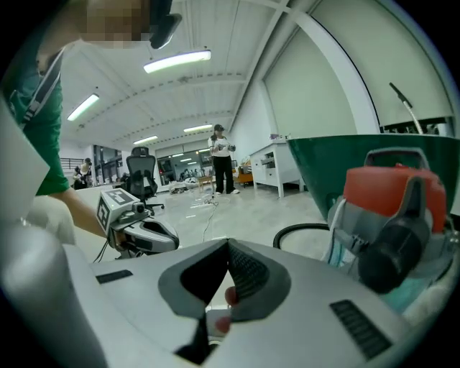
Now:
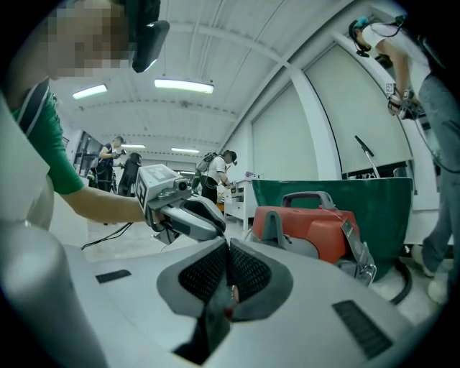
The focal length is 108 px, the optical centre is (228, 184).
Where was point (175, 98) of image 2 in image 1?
[172, 77]
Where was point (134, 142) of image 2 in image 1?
[146, 136]
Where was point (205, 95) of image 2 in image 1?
[203, 63]
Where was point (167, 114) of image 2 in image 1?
[169, 97]
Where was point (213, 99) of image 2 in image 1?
[213, 65]
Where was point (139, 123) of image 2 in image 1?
[144, 115]
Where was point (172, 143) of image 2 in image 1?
[182, 124]
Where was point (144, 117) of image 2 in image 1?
[146, 108]
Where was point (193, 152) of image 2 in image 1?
[206, 127]
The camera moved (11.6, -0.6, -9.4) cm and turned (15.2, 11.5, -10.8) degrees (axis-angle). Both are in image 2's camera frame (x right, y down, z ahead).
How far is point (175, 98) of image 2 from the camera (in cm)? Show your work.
Match in image 1: (172, 77)
Lens distortion: too large to triangulate
Estimated depth ≈ 216.7 cm
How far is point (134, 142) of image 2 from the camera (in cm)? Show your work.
Match in image 1: (146, 136)
Lens distortion: too large to triangulate
Estimated depth ≈ 359.6 cm
